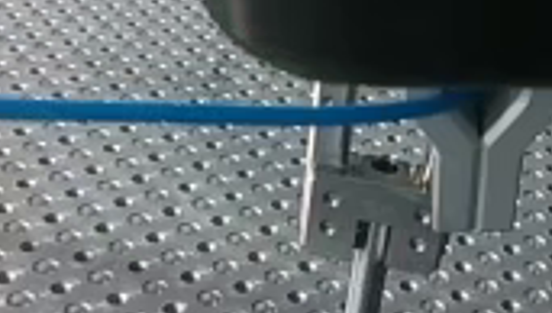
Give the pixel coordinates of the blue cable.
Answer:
(33, 111)

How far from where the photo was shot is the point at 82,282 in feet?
1.192

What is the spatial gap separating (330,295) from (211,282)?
44 millimetres

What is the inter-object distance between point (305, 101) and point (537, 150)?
0.401 feet

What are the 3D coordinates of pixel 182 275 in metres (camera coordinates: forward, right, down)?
(0.373, -0.034, 0.044)

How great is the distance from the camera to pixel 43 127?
1.513ft

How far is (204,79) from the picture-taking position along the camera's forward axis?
1.711 ft

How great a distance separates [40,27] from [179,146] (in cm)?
14.8

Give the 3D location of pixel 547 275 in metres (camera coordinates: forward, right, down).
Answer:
(0.389, 0.110, 0.049)

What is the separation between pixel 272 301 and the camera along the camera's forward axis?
14.24 inches

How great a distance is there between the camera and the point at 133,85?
20.00 inches

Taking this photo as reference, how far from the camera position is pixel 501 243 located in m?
0.407

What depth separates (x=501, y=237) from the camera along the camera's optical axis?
0.412 m

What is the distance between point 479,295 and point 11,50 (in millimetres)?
287

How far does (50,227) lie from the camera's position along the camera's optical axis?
39.1 cm
